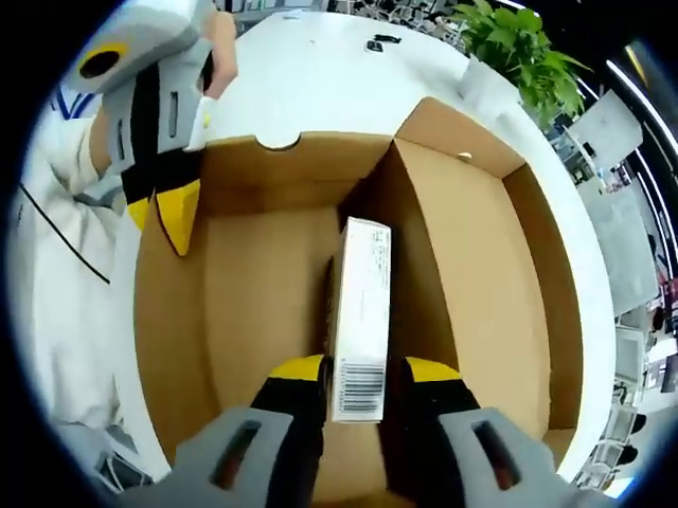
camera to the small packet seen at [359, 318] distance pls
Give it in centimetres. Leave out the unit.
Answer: 11.4
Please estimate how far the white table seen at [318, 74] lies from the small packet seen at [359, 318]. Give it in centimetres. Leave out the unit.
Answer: 41.5
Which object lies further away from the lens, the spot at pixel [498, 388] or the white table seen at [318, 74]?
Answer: white table seen at [318, 74]
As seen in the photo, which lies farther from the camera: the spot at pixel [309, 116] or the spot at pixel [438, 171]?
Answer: spot at pixel [309, 116]
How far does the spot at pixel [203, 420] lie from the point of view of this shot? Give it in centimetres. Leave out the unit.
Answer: 9.6
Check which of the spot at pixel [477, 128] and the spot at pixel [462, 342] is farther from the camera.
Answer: spot at pixel [477, 128]
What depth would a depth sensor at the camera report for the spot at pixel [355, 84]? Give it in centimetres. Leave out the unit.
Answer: 30.7
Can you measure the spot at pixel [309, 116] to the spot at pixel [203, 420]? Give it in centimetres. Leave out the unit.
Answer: 34.1
